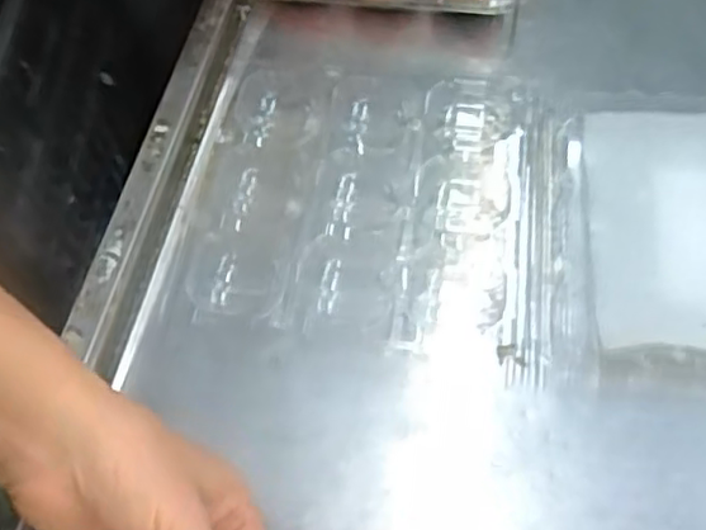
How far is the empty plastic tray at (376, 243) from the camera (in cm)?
49.9
